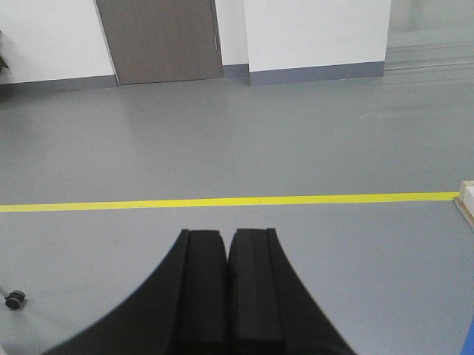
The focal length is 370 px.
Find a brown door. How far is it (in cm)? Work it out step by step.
Location: (159, 38)
Edge pixels: (108, 42), (218, 35)
Size in the image = sqrt((218 - 108)^2 + (42 - 35)^2) = 110 px
Actual size ≈ 90.7 cm
Distance = focal length * actual size / size in the image = 370 * 90.7 / 110 = 305.1 cm
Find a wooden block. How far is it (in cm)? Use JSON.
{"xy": [466, 200], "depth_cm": 135.1}
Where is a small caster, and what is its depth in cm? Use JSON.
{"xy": [12, 299], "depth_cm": 120.4}
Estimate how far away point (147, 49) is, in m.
2.984
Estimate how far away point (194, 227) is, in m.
1.432
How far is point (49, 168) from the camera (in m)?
2.065
